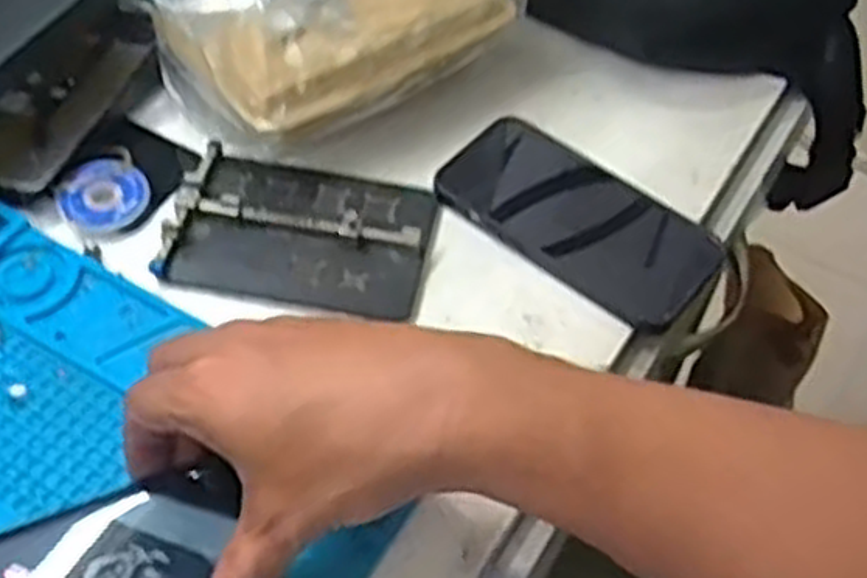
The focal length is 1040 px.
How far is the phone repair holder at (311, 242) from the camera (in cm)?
53.4
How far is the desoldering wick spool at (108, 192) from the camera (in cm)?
54.1
